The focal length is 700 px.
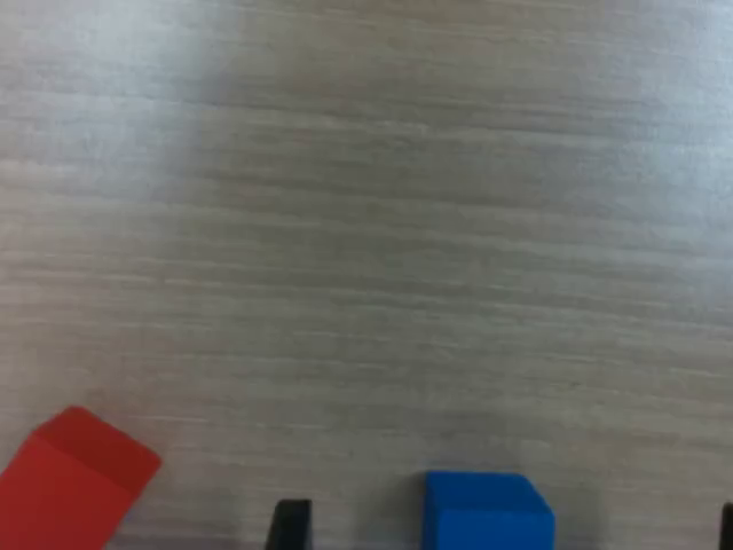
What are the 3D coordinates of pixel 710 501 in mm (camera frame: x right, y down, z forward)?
(87, 56, 178)

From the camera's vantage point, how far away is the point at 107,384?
171 mm

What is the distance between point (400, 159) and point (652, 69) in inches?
2.57

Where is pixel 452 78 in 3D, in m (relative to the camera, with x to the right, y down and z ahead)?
(0.021, -0.048, 0.171)

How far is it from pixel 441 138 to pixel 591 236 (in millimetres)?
44

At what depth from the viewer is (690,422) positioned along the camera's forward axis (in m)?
0.18

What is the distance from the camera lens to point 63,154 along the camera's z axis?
168 millimetres

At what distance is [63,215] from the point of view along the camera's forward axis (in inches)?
6.64

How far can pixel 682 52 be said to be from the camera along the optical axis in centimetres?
17.2

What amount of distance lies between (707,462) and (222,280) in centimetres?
12.9

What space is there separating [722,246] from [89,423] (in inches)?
6.25

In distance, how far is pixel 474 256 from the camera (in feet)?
0.57

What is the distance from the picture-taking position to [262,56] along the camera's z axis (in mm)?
169

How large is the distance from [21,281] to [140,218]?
3.2 centimetres

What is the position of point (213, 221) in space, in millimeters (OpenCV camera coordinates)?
(-37, -13, 170)

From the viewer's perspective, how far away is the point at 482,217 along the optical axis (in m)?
0.17

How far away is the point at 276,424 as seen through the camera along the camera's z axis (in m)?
0.17

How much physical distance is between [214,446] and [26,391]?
0.153ft
